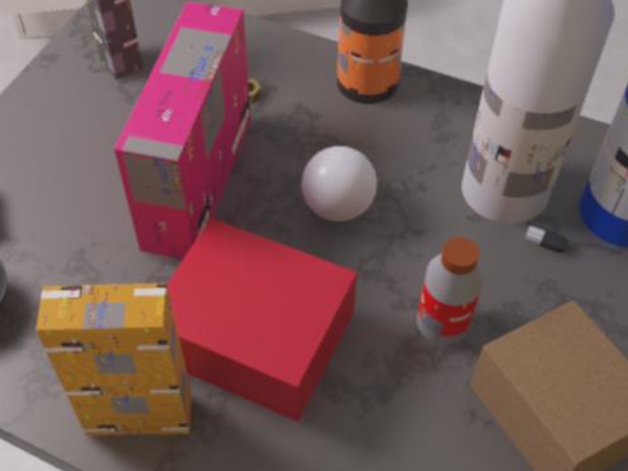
### Can you tell how far the plug at pixel (547, 240) is from the camera in millimeters? Reply in plain English.
About 879 mm.

### Do you think the bottle at pixel (372, 32) or the box at pixel (117, 357) is closer to the camera? Reply in plain English.
The box sits closer.

### What is the Euclidean distance between the plug at pixel (547, 240) and the bottle at pixel (372, 32) in millimeters? Reply in plain English.
About 274 mm apart.

